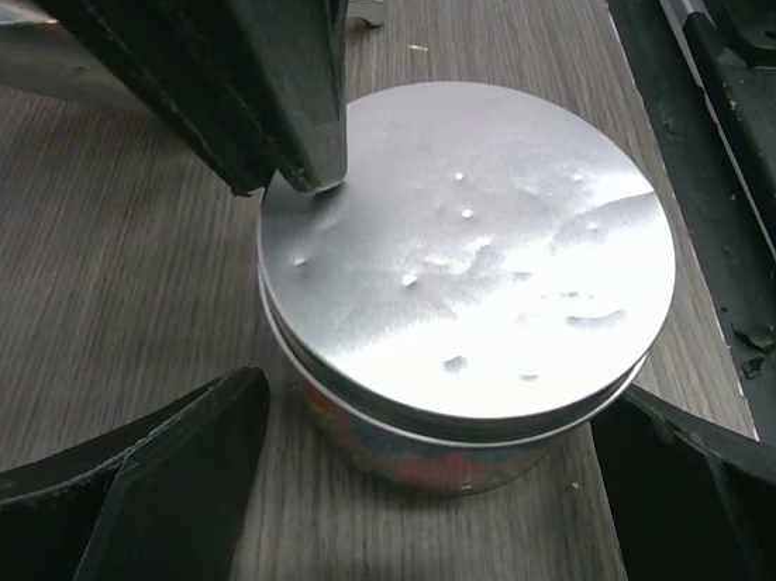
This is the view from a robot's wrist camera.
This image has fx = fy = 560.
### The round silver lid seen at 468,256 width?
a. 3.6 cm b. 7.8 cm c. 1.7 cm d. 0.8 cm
b

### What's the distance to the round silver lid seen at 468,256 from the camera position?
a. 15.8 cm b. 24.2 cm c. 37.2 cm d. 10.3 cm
d

